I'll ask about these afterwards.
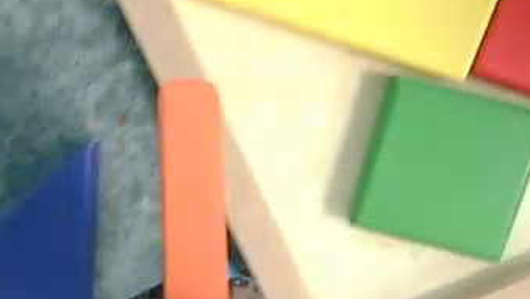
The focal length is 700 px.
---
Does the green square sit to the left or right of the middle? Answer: right
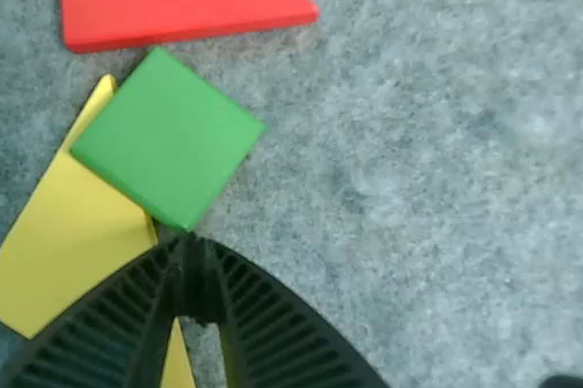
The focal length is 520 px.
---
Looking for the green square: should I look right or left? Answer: left
